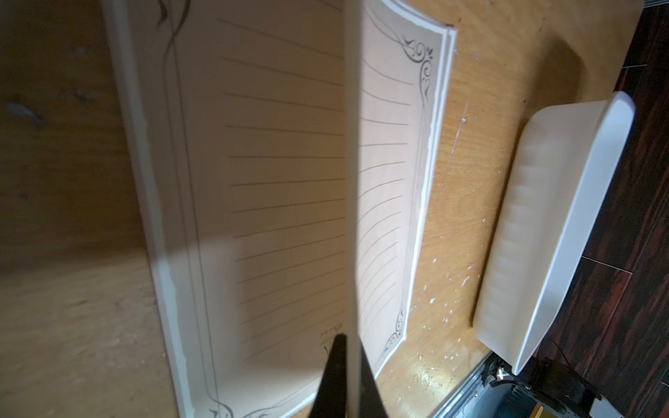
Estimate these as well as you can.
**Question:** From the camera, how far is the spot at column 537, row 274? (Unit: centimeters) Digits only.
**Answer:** 27.3

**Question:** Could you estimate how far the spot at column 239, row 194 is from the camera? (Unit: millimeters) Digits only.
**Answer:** 108

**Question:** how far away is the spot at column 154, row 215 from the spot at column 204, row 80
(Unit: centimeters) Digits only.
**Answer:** 5.2

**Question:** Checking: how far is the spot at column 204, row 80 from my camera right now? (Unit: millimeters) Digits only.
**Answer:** 89

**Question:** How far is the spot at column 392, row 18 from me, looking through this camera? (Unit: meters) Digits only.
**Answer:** 0.129

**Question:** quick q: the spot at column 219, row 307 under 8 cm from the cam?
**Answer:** nope

